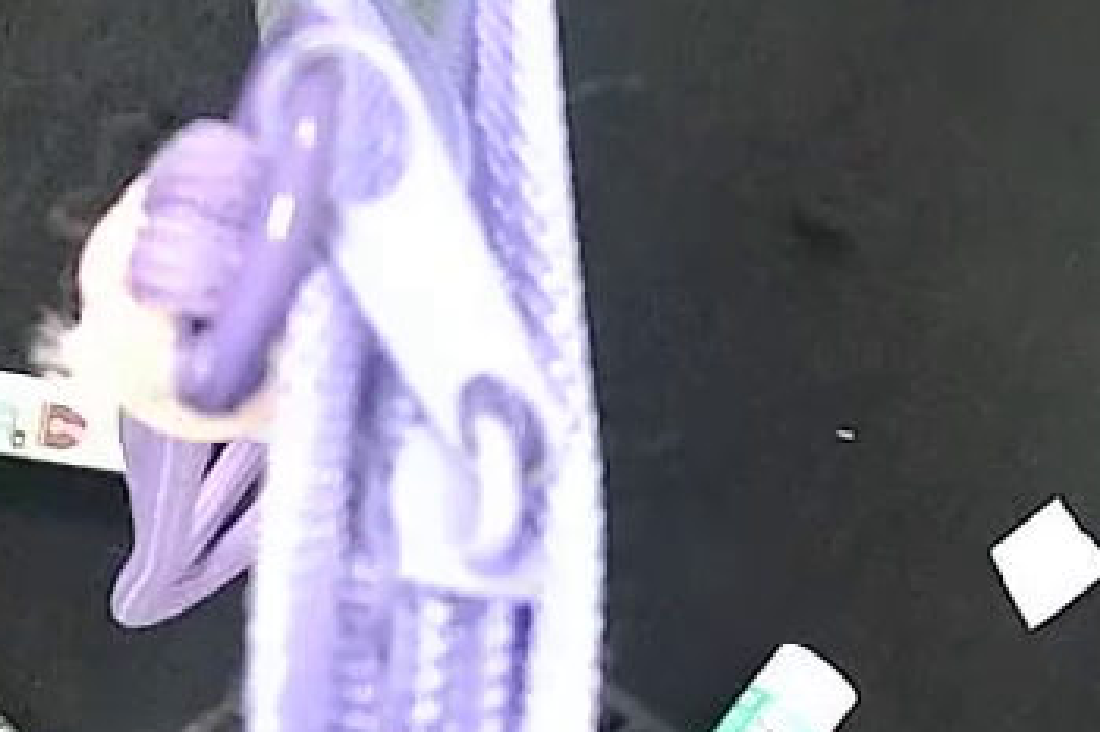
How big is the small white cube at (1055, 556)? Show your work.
True size ≈ 2.4 cm
Edge pixels: (1009, 593), (1083, 534)
Size in the image = √((1083 − 1009)² + (593 − 534)²) = 95 px
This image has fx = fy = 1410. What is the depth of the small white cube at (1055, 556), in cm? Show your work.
Depth = focal length × true size ÷ size in the image = 1410 × 2.4 ÷ 95 = 35.6 cm
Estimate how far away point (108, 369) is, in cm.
30.2
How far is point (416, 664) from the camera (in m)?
0.099
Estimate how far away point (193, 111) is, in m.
0.310
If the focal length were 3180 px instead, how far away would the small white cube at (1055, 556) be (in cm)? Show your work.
Depth = focal length × true size ÷ size in the image = 3180 × 2.4 ÷ 95 = 80.3 cm
